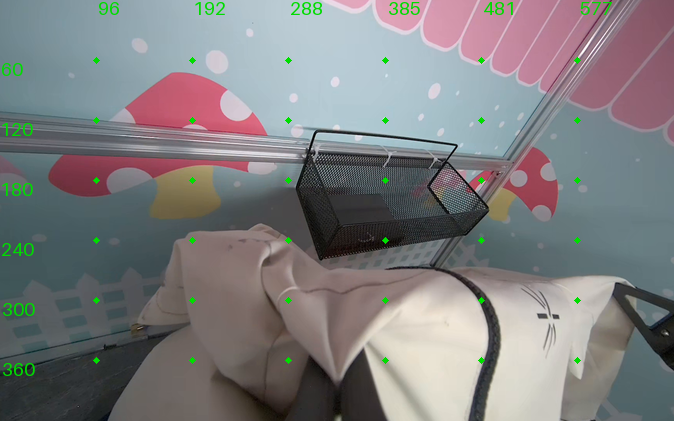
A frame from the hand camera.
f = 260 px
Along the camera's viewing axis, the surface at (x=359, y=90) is 452 millimeters out.
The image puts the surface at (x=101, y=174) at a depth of 354 millimeters.
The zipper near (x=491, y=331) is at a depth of 112 millimeters.
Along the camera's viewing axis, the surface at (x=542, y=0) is 502 millimeters out.
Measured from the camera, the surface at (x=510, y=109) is 666 millimeters away.
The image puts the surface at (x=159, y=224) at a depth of 441 millimeters.
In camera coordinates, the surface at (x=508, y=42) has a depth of 531 millimeters.
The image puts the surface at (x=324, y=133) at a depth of 471 millimeters.
